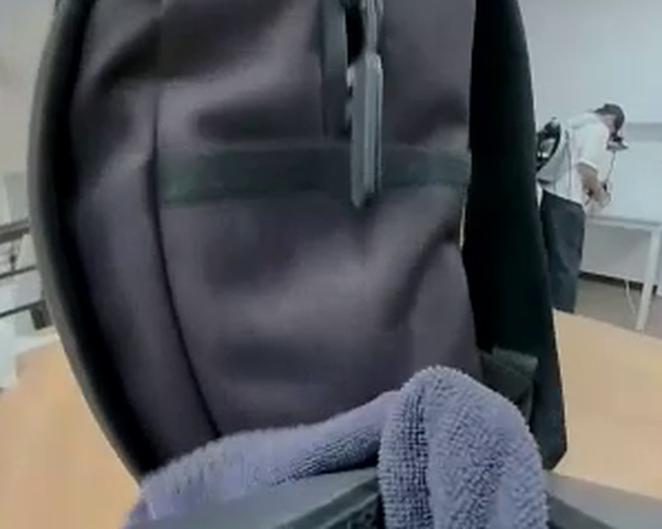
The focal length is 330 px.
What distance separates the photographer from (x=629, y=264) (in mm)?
2231

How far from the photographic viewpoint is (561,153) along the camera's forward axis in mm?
1585

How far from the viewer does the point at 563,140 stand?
5.141 feet

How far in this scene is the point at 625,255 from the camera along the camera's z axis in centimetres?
225.0

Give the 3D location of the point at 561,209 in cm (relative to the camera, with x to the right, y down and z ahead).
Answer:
(129.3, -35.5, 161.9)

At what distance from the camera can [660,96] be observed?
169.7 cm

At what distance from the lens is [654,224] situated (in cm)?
141.5

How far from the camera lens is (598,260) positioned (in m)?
2.481

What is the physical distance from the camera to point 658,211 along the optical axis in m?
1.926

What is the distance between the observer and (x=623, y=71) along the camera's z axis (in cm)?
190.3
